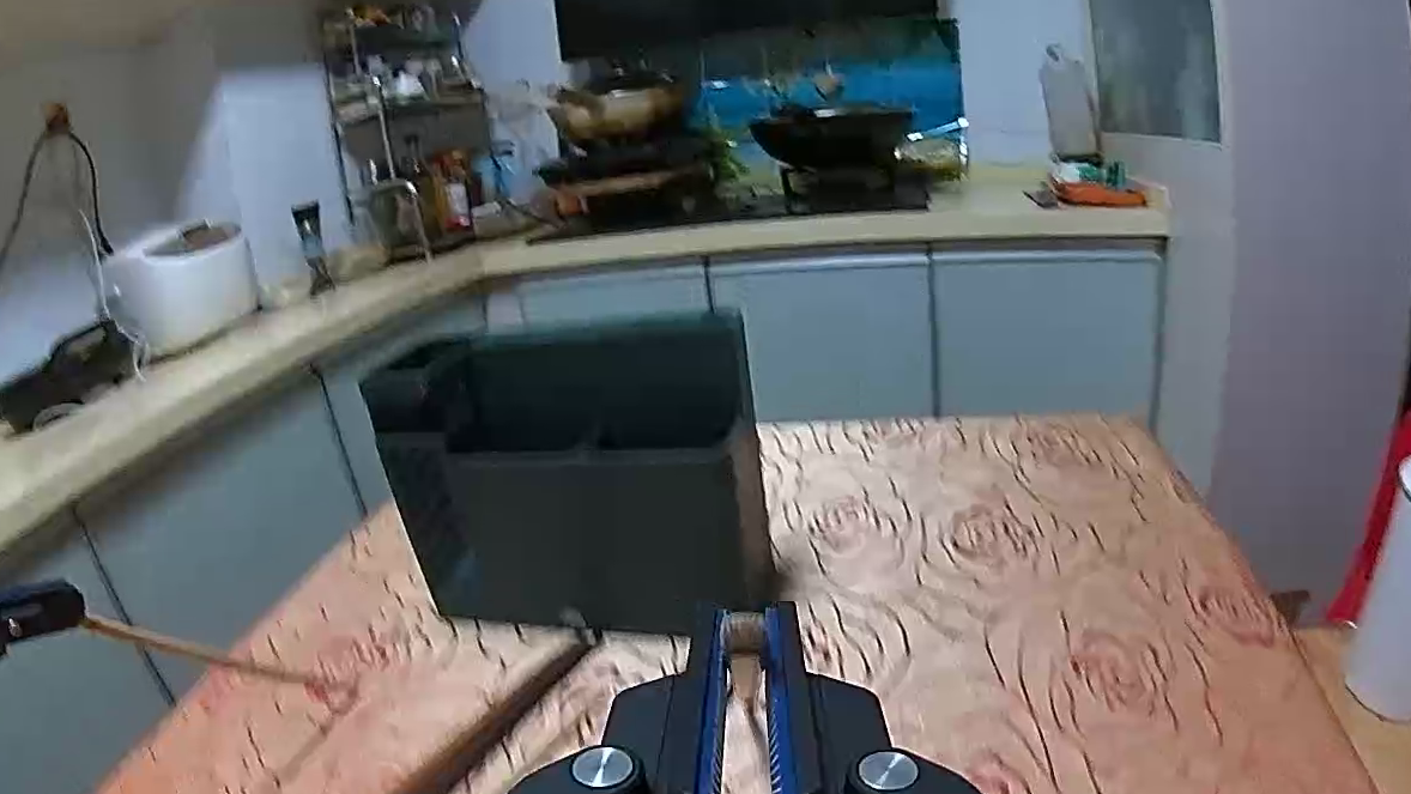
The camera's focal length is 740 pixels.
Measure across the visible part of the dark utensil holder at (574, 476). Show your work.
Physical size ≈ 16.3 cm
Edge pixels: (552, 330), (580, 620)
Apparent size = √((580 - 552)² + (620 - 330)²) = 291 px
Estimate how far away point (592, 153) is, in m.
1.350
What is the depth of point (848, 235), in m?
1.130
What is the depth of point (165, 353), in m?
0.969
